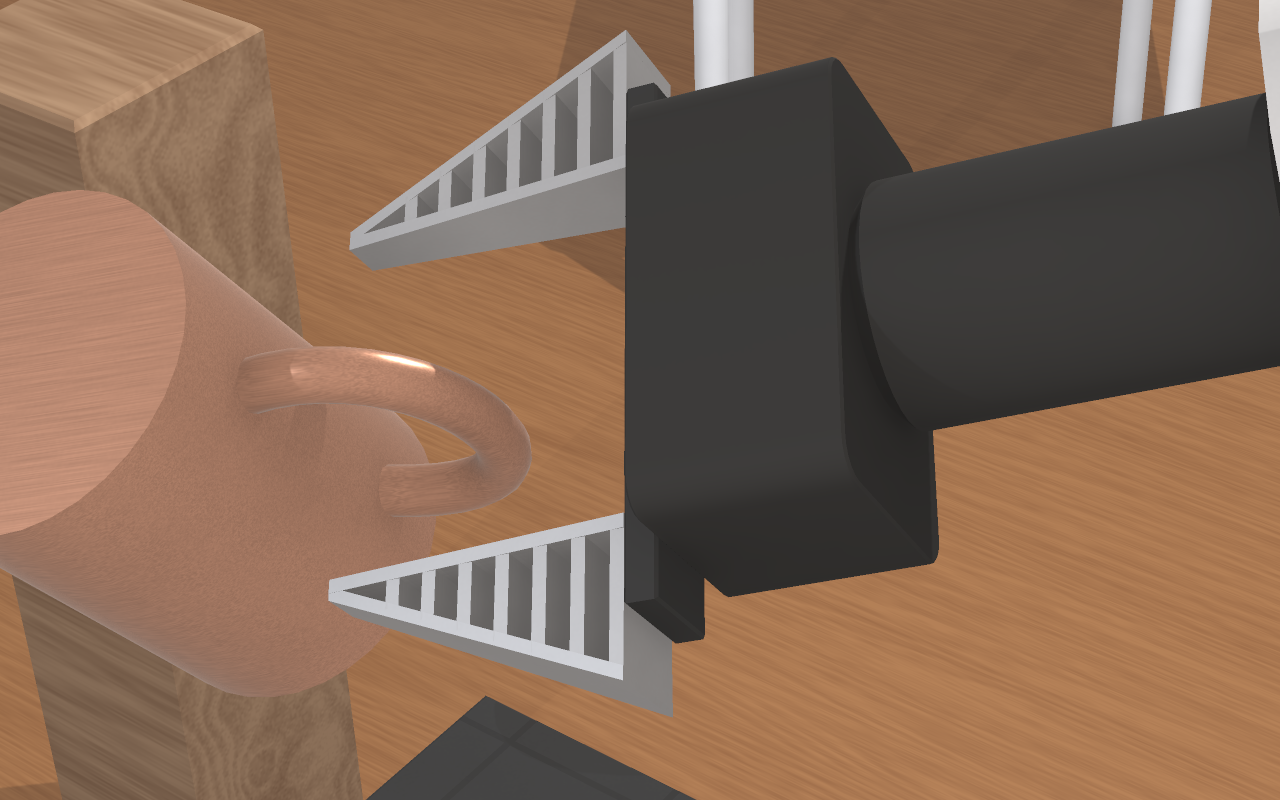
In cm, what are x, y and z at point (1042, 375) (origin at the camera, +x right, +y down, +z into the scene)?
(6.3, -0.4, 38.9)

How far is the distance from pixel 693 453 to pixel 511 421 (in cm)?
6.1

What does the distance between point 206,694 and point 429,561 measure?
1098 mm

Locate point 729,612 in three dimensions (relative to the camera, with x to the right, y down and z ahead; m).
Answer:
(0.067, 0.160, 1.875)

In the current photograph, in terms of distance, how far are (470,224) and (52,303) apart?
0.076 metres

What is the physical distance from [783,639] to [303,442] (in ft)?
4.662

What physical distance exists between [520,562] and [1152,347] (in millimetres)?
111

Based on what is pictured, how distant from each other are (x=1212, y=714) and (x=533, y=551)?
1.433 meters

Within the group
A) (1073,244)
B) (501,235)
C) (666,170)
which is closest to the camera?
(1073,244)

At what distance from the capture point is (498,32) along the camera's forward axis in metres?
2.679

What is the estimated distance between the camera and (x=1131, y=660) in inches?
71.53

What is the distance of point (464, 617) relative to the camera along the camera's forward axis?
41.4cm

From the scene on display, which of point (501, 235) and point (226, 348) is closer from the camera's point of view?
point (226, 348)

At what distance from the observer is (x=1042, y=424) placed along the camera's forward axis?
206.0 centimetres

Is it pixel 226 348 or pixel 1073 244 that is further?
pixel 226 348

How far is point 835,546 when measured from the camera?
0.404m

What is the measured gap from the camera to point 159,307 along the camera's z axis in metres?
0.421

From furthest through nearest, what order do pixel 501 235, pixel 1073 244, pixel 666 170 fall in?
pixel 501 235 → pixel 666 170 → pixel 1073 244

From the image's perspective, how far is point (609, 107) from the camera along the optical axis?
454 millimetres

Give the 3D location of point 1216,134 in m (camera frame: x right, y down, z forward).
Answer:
(0.087, -0.040, 0.377)

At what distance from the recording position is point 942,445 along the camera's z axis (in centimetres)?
204.1

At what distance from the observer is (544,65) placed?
2613 millimetres
